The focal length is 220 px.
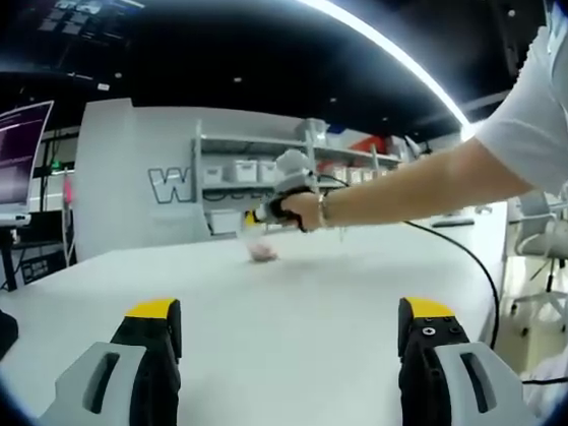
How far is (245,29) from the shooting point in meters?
1.570

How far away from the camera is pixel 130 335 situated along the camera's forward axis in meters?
0.064

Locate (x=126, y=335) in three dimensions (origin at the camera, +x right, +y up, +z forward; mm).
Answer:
(-69, -54, 64)

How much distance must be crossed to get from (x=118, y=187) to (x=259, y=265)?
262.0cm

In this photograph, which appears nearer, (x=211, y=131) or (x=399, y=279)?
(x=399, y=279)

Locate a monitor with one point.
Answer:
(5, 157)

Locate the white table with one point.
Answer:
(295,299)

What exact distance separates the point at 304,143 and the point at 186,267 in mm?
2689

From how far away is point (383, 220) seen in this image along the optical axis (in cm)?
29.9

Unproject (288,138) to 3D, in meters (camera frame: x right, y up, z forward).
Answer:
(0.065, 1.239, 3.456)

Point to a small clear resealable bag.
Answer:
[262, 251]

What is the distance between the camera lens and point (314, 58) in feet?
6.985

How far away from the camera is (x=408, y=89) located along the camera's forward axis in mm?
2748

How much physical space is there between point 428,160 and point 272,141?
256.4cm

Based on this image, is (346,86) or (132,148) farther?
(346,86)

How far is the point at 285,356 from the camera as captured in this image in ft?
0.432

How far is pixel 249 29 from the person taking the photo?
1579 millimetres

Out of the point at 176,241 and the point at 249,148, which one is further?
the point at 249,148

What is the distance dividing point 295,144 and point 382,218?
2.711 m

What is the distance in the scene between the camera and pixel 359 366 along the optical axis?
0.355ft

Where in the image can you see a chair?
[550,236]

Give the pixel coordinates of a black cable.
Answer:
(476,258)
